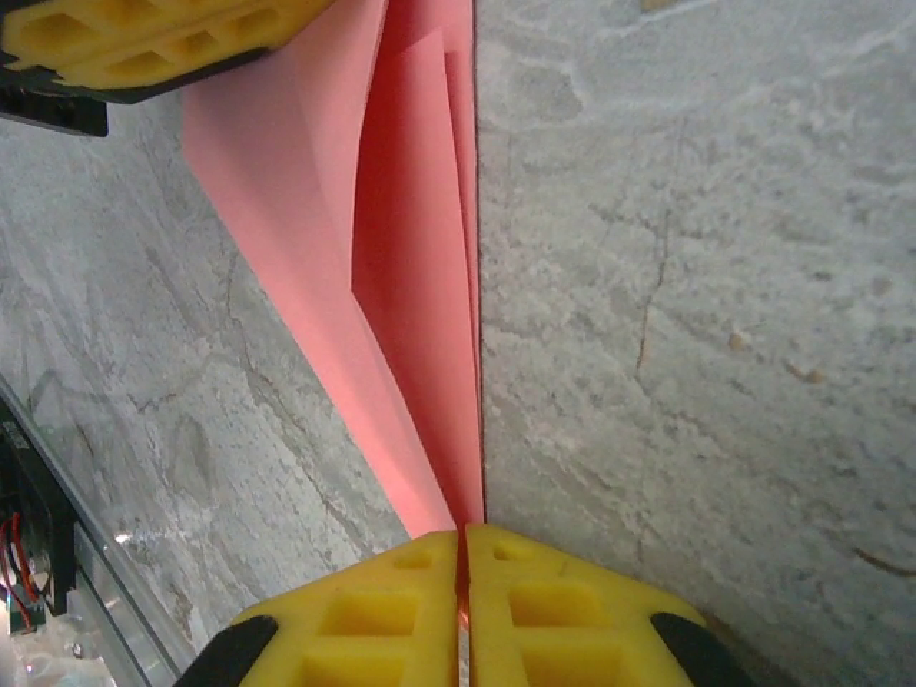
For alignment with the pink-red paper at pixel 332,153, the direction of travel is left.
The approach depth from the fingertips to the pink-red paper at pixel 332,153 is about 43 millimetres.
In the eye-in-hand camera, the up/down gap between the gripper's aim and the pink-red paper at pixel 332,153 is 59 millimetres up.
